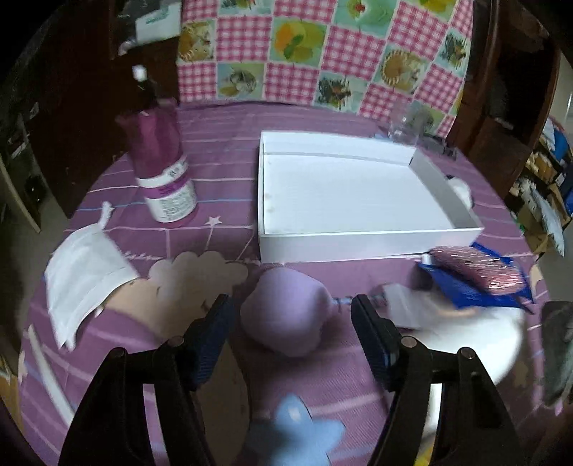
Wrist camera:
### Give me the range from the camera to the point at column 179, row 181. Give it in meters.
About 0.184 m.

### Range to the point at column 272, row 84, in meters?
About 0.435 m from the camera.

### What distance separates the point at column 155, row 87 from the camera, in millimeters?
About 123 mm from the camera.

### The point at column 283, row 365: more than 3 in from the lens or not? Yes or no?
yes

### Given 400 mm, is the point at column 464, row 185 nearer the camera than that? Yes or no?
yes

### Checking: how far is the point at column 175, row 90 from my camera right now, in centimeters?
Somewhere near 43.0 cm.

